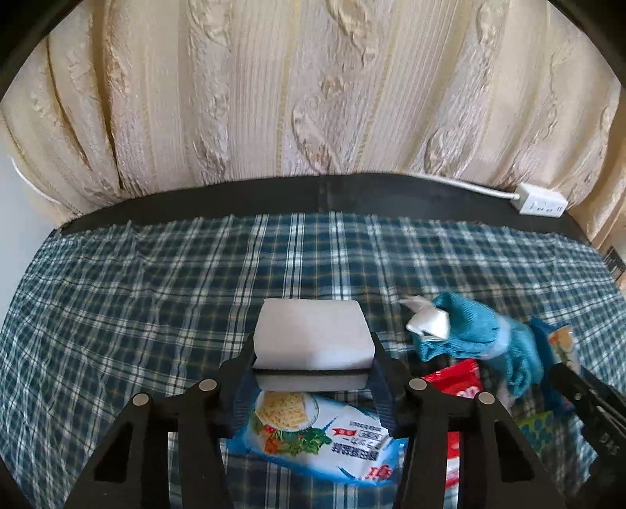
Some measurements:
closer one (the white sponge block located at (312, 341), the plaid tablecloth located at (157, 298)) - The white sponge block.
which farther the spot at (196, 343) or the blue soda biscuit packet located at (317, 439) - The spot at (196, 343).
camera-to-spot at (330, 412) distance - 11.0 cm.
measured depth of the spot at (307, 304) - 12.1 cm.
